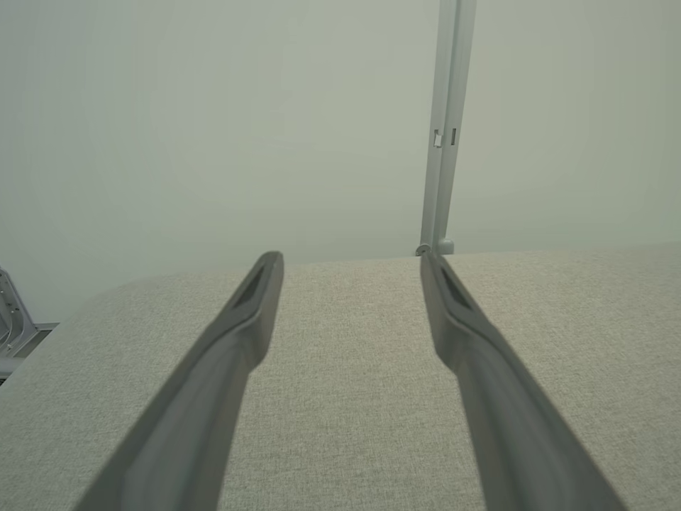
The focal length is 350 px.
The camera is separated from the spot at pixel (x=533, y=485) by 0.054 metres.
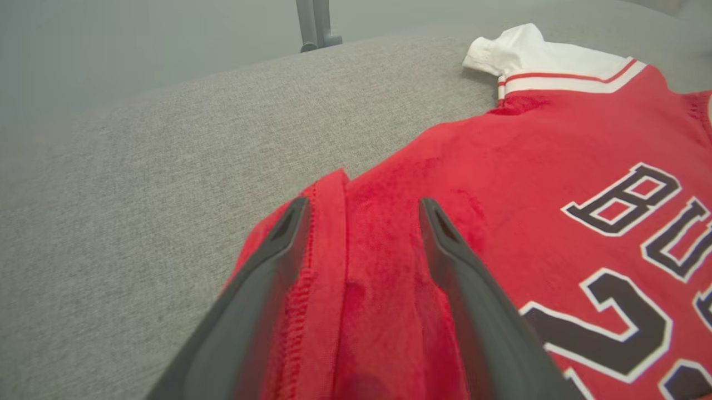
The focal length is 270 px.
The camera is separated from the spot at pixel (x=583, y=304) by 0.117 metres.
